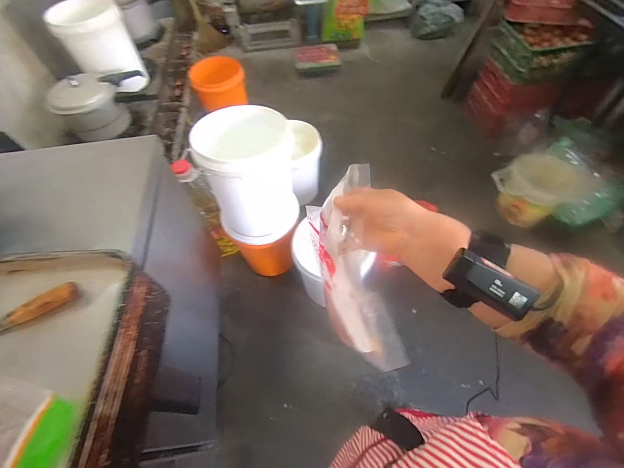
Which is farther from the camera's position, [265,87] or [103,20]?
[265,87]

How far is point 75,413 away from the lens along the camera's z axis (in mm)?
342

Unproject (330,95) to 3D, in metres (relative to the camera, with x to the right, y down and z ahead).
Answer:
(0.146, -1.088, 2.401)

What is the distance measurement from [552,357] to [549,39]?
6.613 feet

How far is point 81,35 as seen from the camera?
56.17 inches

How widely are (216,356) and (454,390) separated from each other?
2.966 ft

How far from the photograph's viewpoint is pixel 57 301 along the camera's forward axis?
42.5 cm

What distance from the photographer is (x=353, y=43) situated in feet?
7.93

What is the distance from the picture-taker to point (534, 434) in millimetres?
205

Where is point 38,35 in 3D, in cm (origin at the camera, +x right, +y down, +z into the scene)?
(-137.3, -99.9, 153.0)

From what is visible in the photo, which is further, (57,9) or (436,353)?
(57,9)

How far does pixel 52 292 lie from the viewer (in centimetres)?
42.3

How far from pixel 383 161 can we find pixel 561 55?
0.98 m

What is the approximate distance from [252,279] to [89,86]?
113.2 cm

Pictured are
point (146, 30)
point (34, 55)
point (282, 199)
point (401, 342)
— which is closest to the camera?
point (401, 342)

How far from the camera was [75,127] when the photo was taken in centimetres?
138.3

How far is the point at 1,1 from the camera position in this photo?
1.37 metres

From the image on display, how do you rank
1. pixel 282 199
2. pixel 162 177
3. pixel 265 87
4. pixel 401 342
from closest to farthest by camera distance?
pixel 401 342 < pixel 162 177 < pixel 282 199 < pixel 265 87

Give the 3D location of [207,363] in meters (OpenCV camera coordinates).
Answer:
(-0.355, 0.438, 1.033)

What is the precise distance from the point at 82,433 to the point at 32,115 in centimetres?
163.9

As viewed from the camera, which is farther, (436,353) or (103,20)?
(103,20)

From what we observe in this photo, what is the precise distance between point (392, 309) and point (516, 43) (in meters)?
1.46

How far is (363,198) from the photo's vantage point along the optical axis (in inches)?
13.66
